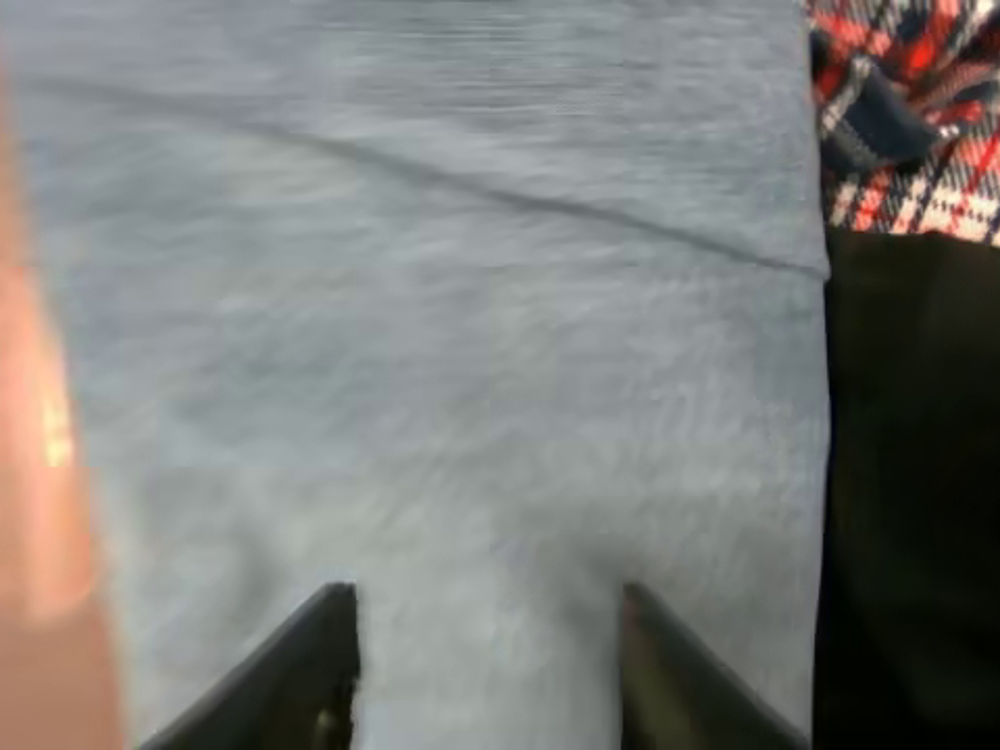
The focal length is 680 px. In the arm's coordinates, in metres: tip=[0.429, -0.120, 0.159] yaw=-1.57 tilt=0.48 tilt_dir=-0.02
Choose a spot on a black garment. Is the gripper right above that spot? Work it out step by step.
Black garment: at (986, 613)
Where the gripper would land: (484, 531)
Error right in the image: about 0.108 m
Error up in the image: about -0.015 m
Image right, in the arm's axes = (cos(yaw), sin(yaw)) = (cos(-1.57), sin(-1.57)) = (0.001, -1.000)
Image up, in the arm's axes = (-sin(yaw), cos(yaw)) = (1.000, 0.001)
Move = error right * image right + error up * image up = 0.108 * (0.001, -1.000) + (-0.015) * (1.000, 0.001) = (-0.015, -0.108) m
Goal = tip + move = (0.429, -0.120) + (-0.015, -0.108) = (0.414, -0.228) m
Length of the move = sqrt((-0.015)^2 + (-0.108)^2) = 0.109 m
Lined up (within 0.02 m)? 0.109 >= 0.02, so no
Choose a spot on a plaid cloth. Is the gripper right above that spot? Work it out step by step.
Plaid cloth: at (986, 94)
Where the gripper would land: (484, 531)
Error right in the image: about 0.110 m
Error up in the image: about 0.098 m
Image right, in the arm's axes = (cos(yaw), sin(yaw)) = (cos(-1.57), sin(-1.57)) = (0.001, -1.000)
Image up, in the arm's axes = (-sin(yaw), cos(yaw)) = (1.000, 0.001)
Move = error right * image right + error up * image up = 0.110 * (0.001, -1.000) + 0.098 * (1.000, 0.001) = (0.098, -0.110) m
Goal = tip + move = (0.429, -0.120) + (0.098, -0.110) = (0.527, -0.230) m
Length of the move = sqrt(0.098^2 + (-0.110)^2) = 0.147 m
Lined up (within 0.02 m)? 0.147 >= 0.02, so no
